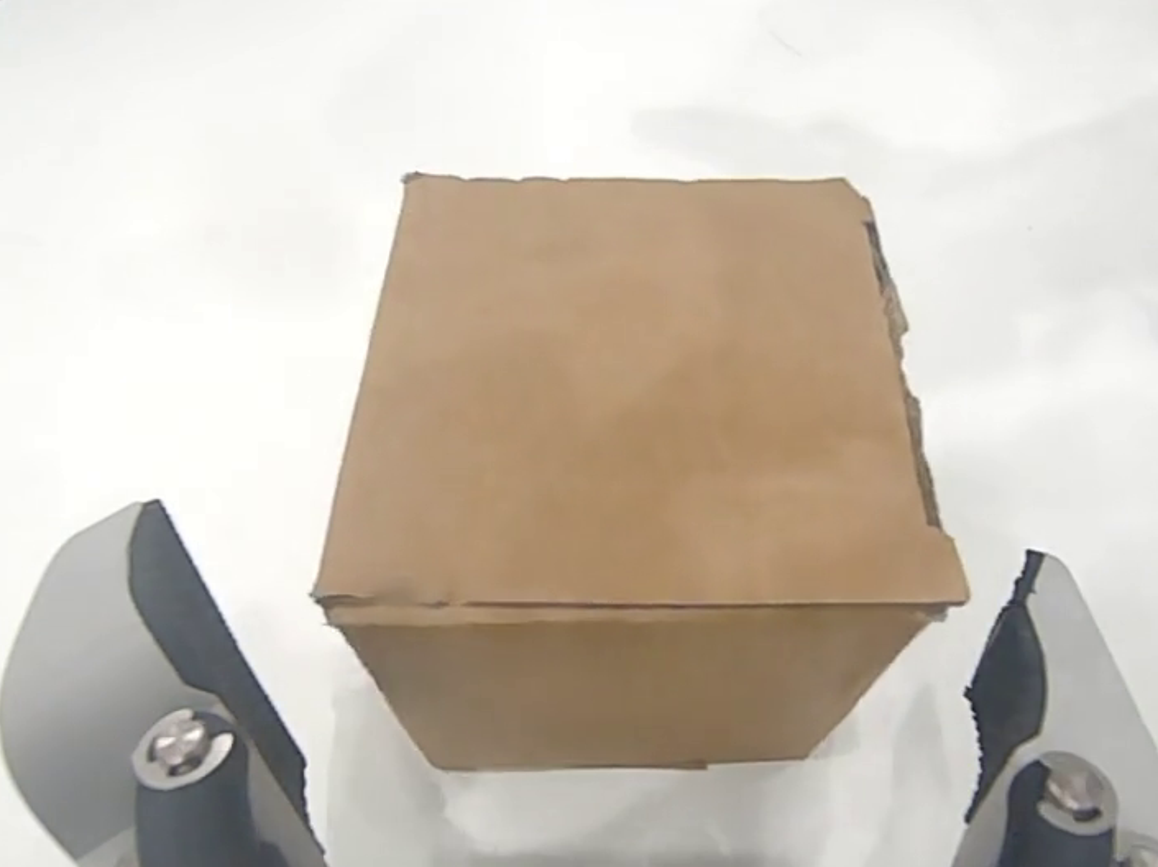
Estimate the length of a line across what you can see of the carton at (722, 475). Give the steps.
Actual span ~ 7.8 cm
Endpoints: (338, 471), (930, 478)
Span in the image = sqrt((930 - 338)**2 + (478 - 471)**2) = 592 px
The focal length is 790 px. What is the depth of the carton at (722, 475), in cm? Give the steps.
Distance from the camera = focal length * actual span / span in the image = 790 * 7.8 / 592 = 10.4 cm
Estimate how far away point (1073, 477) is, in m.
0.205
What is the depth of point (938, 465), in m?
0.205
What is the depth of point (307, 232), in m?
0.239
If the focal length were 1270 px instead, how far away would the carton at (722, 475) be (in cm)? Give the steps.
Distance from the camera = focal length * actual span / span in the image = 1270 * 7.8 / 592 = 16.7 cm
